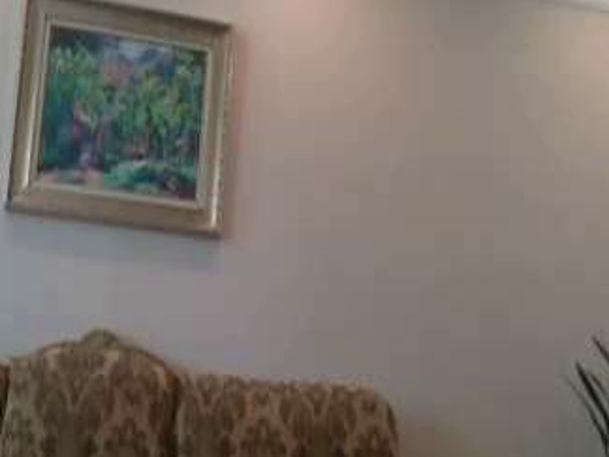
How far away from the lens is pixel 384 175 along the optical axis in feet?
8.281

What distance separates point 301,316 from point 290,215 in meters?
0.304

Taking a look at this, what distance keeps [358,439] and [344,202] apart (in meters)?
0.761

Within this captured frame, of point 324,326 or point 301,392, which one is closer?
point 301,392

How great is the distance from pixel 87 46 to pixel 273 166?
2.599ft

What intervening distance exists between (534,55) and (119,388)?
2050 millimetres

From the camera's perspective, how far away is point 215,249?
232.7 cm

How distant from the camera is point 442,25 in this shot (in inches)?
106.78

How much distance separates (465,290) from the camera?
251.0cm

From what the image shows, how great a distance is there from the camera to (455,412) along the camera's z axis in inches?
94.65

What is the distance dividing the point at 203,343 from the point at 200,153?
1.812 feet

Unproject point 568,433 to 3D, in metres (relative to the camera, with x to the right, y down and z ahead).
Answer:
(1.057, 0.622, 2.496)

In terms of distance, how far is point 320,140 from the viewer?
8.177ft

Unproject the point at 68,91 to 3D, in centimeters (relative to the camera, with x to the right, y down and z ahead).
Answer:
(-89.9, -38.9, 228.8)

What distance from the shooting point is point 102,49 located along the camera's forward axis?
234.0cm

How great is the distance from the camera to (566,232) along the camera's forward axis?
2660 millimetres

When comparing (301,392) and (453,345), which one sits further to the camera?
(453,345)

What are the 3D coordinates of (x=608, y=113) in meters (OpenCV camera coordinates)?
(1.321, -0.370, 2.816)

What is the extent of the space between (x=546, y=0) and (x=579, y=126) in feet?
1.481

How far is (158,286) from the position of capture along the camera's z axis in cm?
225.0

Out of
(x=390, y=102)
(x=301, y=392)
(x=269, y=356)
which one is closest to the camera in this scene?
(x=301, y=392)

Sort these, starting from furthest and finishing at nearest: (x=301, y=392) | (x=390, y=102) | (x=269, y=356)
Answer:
(x=390, y=102) → (x=269, y=356) → (x=301, y=392)

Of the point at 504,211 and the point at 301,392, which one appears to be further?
the point at 504,211
